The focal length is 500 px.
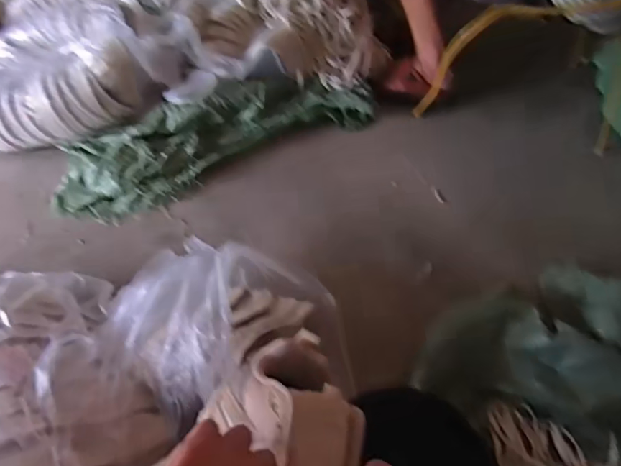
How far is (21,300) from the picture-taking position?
2.392 ft

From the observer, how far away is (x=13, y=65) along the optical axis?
102.4 cm

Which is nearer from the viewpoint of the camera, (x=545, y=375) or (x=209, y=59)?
(x=545, y=375)

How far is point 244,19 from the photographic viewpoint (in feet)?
4.018

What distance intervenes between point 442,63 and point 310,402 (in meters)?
1.045

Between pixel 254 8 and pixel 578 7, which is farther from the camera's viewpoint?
pixel 254 8

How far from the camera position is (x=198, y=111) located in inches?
44.12

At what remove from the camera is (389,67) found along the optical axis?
4.369 feet

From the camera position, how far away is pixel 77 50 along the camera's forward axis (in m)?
0.984

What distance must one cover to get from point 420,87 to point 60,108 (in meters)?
0.875

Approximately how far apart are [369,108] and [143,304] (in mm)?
779

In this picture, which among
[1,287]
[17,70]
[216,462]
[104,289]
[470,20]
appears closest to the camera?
[216,462]

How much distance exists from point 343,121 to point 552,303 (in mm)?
597

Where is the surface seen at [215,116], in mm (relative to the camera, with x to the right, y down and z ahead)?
(-231, -283, 1166)

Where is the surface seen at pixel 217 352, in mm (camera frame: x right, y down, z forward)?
(-127, 157, 675)

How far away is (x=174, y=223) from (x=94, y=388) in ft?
1.283

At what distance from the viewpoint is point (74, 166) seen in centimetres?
100.8

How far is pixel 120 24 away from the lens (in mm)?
1040

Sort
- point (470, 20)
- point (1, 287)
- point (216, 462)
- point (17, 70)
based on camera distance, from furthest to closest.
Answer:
point (470, 20)
point (17, 70)
point (1, 287)
point (216, 462)

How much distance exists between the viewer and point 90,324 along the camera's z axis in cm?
76.5

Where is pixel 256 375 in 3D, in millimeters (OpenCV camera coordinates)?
(-48, 117, 428)

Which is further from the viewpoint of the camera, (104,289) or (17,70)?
(17,70)

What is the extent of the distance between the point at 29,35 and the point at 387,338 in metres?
1.047
